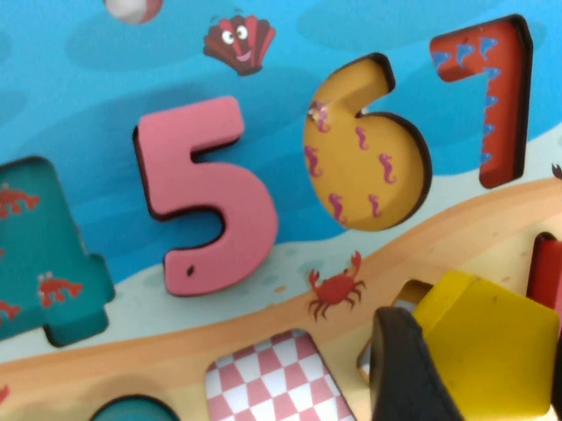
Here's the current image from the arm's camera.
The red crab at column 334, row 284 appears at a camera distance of 12 cm.
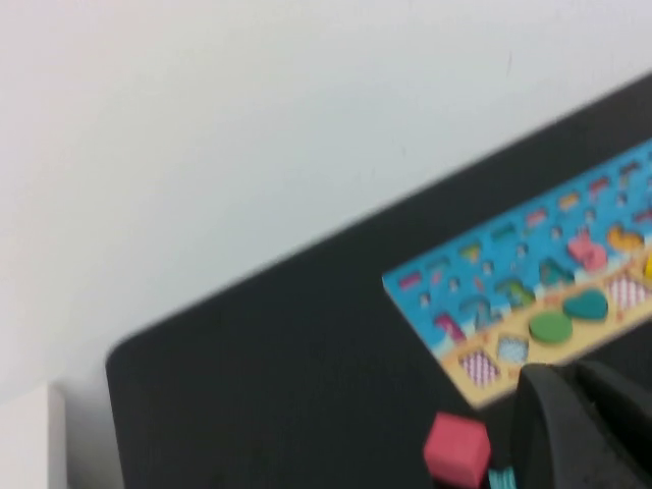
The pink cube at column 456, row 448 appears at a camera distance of 45 cm.
